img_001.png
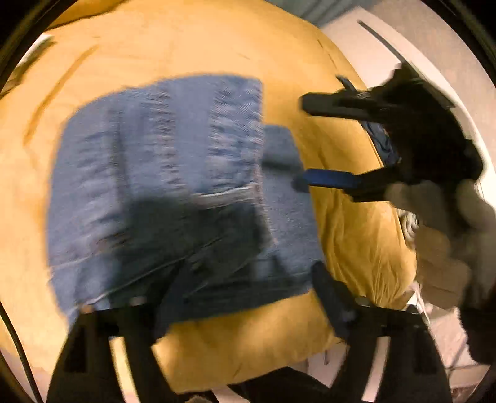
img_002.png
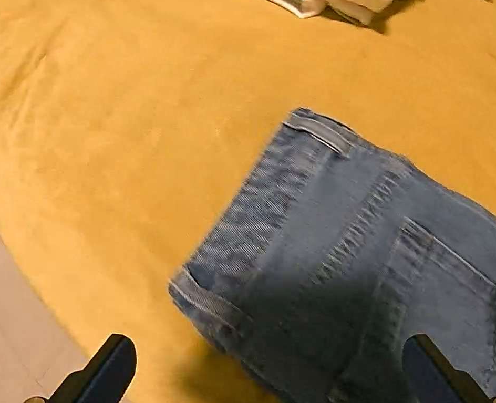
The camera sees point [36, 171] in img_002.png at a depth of twenty-four centimetres.
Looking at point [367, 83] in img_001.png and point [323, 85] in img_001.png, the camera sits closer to point [323, 85] in img_001.png.
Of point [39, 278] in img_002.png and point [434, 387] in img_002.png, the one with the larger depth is point [39, 278] in img_002.png.
